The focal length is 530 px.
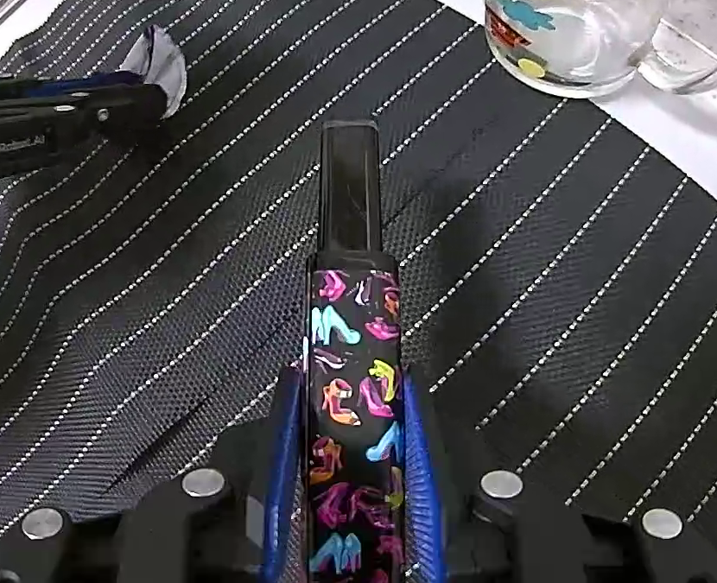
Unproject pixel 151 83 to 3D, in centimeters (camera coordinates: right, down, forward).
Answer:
(-9.3, -9.2, 21.2)

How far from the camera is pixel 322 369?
0.111 m

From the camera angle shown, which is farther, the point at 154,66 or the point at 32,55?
the point at 32,55

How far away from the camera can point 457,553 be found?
0.070 meters

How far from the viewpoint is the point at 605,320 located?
0.572 ft

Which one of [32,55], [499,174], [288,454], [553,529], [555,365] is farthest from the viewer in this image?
[32,55]

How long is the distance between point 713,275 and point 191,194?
8.58 inches

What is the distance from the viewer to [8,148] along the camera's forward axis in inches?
5.42

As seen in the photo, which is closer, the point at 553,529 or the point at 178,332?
the point at 553,529

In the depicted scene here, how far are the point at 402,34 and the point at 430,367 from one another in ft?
0.504

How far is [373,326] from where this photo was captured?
0.114 m

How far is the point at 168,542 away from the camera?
0.066 m

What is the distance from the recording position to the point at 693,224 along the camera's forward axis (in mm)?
177

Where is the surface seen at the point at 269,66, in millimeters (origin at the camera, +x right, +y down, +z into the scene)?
(-43, -108, 237)

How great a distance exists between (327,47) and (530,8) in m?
0.108

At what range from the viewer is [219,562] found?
68 millimetres

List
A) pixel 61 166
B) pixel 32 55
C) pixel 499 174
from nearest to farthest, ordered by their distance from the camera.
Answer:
pixel 499 174
pixel 61 166
pixel 32 55

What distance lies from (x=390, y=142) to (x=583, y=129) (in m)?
0.081

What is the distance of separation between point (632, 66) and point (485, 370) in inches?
5.18

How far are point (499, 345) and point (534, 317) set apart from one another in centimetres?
1.6

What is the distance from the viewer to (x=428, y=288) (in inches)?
7.50

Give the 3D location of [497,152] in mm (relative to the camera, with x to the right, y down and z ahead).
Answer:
(55, -55, 202)
